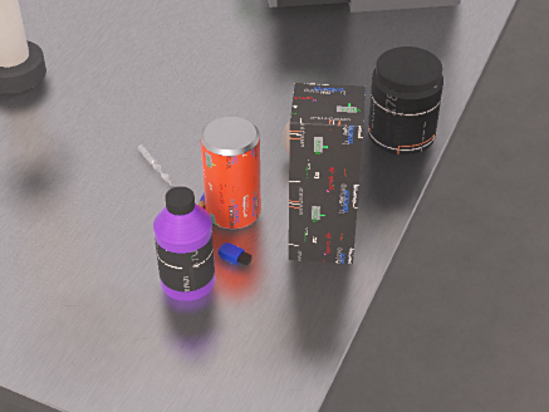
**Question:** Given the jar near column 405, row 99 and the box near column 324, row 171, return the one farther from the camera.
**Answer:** The jar.

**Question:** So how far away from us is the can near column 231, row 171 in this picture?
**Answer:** Roughly 1.048 meters.

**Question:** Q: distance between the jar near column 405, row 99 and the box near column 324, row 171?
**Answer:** Roughly 0.211 meters.

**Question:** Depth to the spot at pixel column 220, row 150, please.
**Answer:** Roughly 1.033 meters.

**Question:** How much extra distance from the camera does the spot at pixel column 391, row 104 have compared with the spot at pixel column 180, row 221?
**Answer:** Roughly 0.182 meters.

